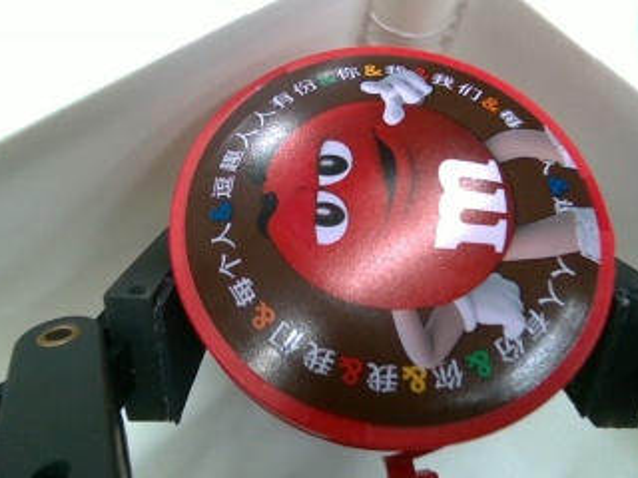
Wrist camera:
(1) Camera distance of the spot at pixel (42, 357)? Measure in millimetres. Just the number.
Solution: 64
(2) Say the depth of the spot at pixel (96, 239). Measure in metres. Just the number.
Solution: 0.092
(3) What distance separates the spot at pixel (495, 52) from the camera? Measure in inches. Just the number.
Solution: 3.1
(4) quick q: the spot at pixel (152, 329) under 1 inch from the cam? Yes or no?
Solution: No
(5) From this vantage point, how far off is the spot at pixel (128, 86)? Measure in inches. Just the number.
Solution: 2.8
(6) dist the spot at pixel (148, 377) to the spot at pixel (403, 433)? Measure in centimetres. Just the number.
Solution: 4.5
